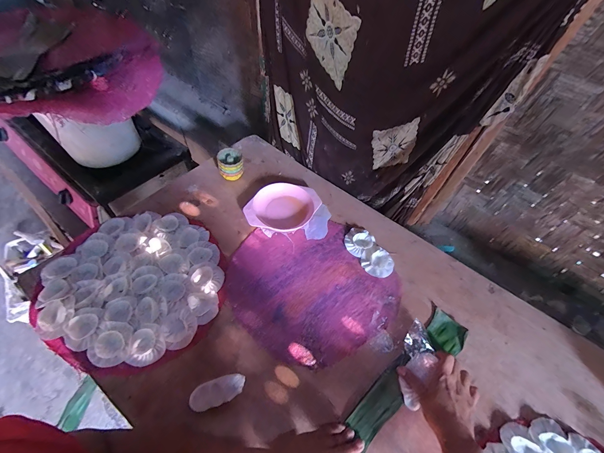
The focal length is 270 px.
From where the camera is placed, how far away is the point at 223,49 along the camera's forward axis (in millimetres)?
947

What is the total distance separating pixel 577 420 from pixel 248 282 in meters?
0.638

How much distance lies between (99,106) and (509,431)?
0.976m

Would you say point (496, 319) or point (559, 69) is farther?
point (496, 319)

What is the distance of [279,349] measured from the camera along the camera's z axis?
49.8cm

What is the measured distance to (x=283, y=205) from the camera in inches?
26.68

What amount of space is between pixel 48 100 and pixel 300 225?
22.00 inches

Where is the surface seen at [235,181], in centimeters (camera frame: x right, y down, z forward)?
(-17.7, -11.9, 71.5)

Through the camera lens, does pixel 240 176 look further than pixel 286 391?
Yes

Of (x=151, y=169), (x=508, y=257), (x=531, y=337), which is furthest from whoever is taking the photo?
(x=151, y=169)

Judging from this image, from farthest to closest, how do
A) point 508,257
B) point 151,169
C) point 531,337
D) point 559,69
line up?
point 151,169 → point 508,257 → point 531,337 → point 559,69

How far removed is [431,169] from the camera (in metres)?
0.564

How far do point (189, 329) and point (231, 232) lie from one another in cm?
22.4

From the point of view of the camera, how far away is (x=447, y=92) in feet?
1.511

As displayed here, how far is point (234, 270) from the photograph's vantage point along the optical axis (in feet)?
1.891

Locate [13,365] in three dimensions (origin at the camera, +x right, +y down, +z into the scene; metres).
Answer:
(-1.361, 0.658, 1.267)

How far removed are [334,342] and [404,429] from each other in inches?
6.78

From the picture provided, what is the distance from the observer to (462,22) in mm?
391

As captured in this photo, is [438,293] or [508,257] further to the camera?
[508,257]

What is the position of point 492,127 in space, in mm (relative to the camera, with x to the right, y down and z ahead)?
(360, -187, 508)

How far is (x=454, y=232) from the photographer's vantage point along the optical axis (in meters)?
0.785

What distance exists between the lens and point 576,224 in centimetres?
59.6

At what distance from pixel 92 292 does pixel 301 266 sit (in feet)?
1.327
